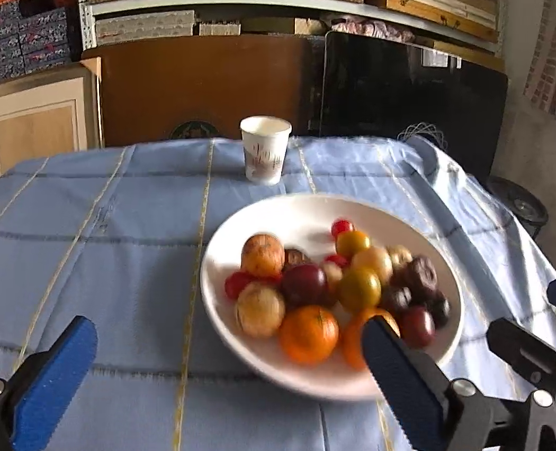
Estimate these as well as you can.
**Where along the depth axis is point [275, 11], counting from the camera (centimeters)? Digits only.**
114.1

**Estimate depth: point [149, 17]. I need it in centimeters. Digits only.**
100.8

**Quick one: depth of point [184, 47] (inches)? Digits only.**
42.2

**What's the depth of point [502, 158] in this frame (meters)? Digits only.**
1.388

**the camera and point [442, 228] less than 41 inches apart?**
yes

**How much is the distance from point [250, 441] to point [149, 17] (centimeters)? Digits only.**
134.5

